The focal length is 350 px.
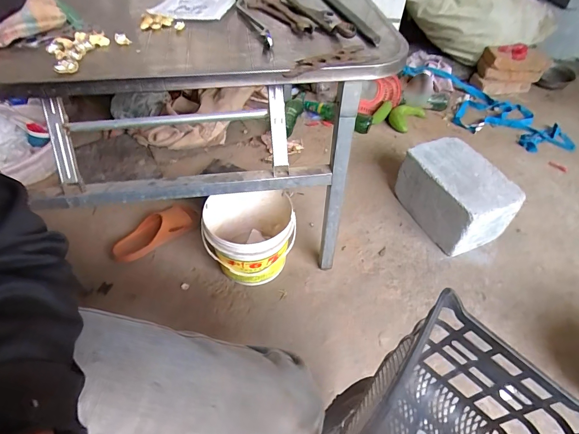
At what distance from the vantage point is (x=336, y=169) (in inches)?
26.60

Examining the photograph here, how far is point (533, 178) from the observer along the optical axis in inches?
43.04

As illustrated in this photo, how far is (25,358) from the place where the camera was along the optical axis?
20.2 centimetres

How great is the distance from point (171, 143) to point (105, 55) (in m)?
0.70

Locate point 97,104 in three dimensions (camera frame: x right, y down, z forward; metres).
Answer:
(-0.646, -0.381, 1.195)

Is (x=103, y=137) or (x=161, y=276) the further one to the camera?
(x=103, y=137)

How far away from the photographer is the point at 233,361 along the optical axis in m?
0.31

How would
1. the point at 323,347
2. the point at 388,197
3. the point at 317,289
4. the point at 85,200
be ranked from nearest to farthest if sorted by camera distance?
the point at 85,200, the point at 323,347, the point at 317,289, the point at 388,197

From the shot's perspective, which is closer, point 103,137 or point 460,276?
point 460,276

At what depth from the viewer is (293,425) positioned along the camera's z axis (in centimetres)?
28.7

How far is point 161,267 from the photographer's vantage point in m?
0.92

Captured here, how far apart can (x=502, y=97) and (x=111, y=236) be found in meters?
1.44

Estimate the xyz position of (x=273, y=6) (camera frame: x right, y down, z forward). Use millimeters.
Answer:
(-27, -360, 596)

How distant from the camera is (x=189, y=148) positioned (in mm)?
1190

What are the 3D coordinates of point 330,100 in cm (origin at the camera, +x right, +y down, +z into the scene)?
(15.9, -44.5, 133.0)

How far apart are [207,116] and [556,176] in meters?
1.10

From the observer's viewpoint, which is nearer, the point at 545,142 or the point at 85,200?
the point at 85,200

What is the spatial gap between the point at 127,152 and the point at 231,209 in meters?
0.54

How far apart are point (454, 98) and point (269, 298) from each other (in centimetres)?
101.2

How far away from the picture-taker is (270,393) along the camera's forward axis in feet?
0.95

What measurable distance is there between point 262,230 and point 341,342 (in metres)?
0.36

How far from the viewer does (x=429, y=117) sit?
1.28 meters

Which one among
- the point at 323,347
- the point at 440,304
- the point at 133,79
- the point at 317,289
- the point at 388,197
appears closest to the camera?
the point at 440,304
